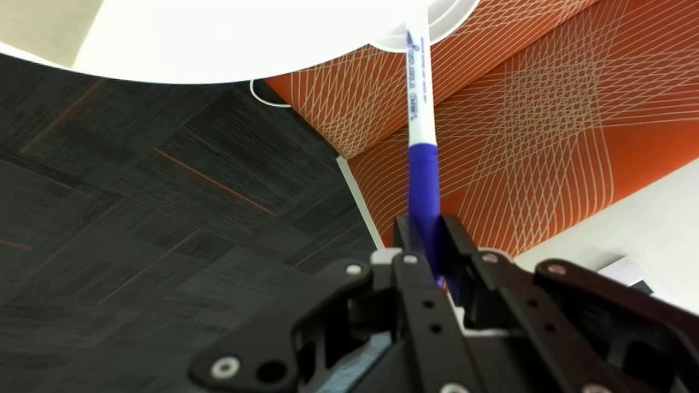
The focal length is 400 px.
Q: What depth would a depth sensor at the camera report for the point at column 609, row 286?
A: 112 mm.
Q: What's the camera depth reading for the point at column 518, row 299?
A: 99 mm.
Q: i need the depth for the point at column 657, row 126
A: 683 mm.
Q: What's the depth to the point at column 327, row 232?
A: 1872 mm.
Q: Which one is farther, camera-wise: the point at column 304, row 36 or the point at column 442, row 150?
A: The point at column 442, row 150.
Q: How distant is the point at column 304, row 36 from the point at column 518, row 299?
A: 308 mm.
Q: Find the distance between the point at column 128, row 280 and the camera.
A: 1657 mm.
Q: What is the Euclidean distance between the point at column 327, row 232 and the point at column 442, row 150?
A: 1130 mm.
